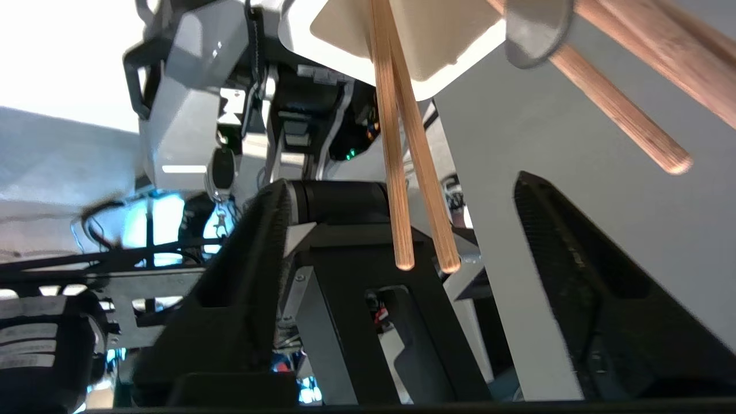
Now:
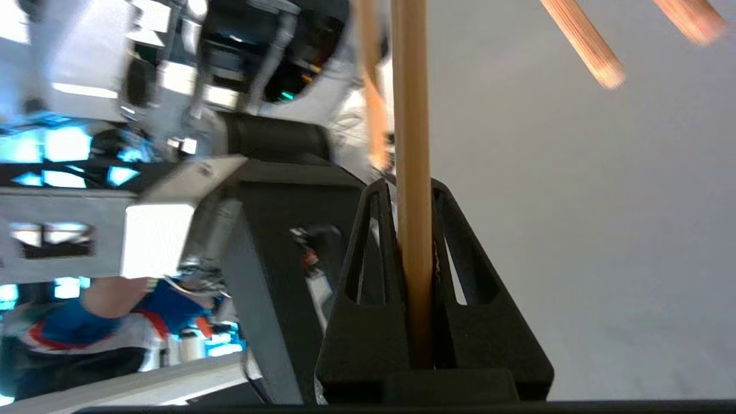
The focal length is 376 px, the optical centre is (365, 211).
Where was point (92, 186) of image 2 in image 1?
[188, 262]
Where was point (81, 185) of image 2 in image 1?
[180, 261]
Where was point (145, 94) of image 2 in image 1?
[228, 177]
